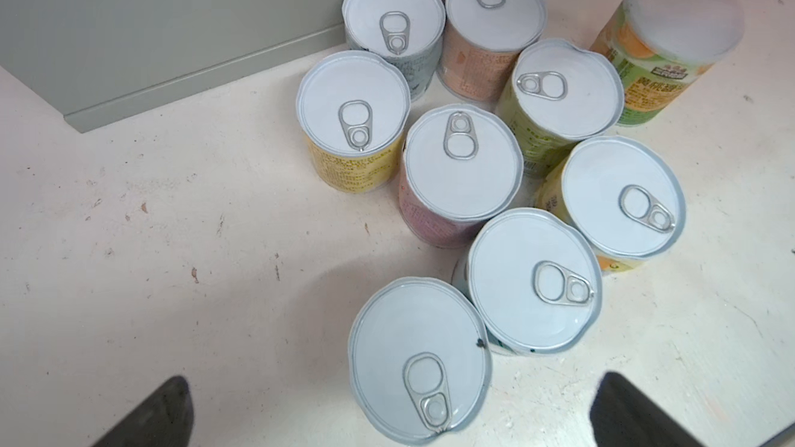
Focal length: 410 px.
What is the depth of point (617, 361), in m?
0.267
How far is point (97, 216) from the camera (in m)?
0.294
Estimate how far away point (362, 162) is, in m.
0.261
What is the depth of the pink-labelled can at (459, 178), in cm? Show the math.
Actual span ≈ 7.2 cm
Endpoints: (412, 128), (494, 215)
Apparent span = √((494 − 412)² + (215 − 128)²) = 120 px
Distance from the camera = focal length × actual span / apparent span = 410 × 7.2 / 120 = 24.6 cm
